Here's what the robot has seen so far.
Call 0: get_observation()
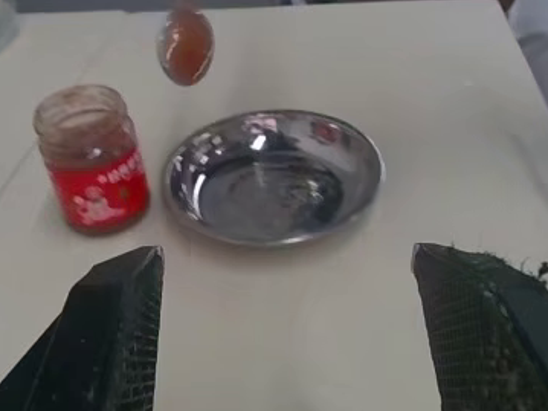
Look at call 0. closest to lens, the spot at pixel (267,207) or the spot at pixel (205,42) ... the spot at pixel (205,42)
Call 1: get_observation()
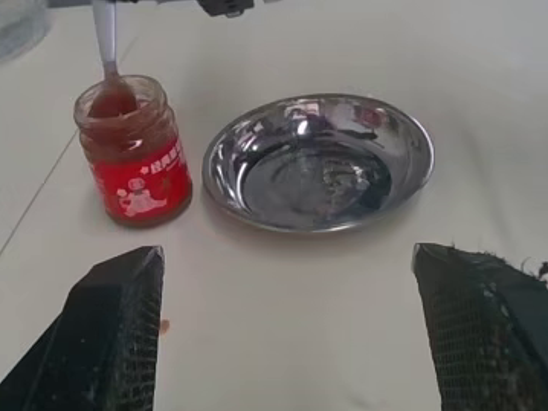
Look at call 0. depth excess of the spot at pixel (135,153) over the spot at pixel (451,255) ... 0.277 m
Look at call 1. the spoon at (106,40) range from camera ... 0.352 m
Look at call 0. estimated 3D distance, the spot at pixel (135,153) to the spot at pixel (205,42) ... 0.093 m
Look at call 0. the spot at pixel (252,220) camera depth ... 0.379 m
